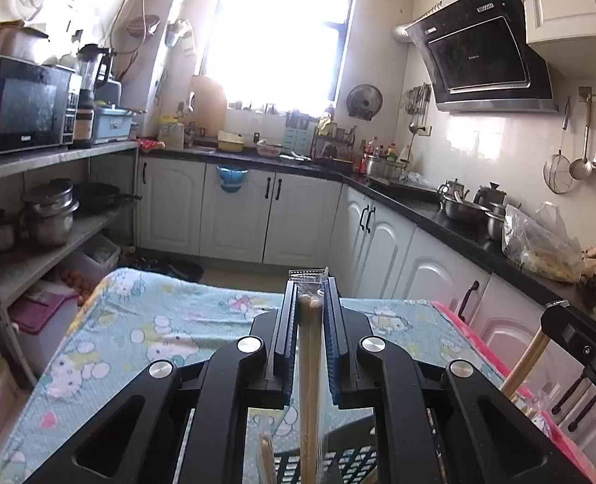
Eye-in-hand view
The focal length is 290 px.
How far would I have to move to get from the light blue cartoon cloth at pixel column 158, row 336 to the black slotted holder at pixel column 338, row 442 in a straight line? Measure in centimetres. 34.8 cm
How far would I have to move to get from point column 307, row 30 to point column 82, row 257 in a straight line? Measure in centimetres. 226.9 cm
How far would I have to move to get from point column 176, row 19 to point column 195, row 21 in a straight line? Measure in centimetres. 19.9 cm
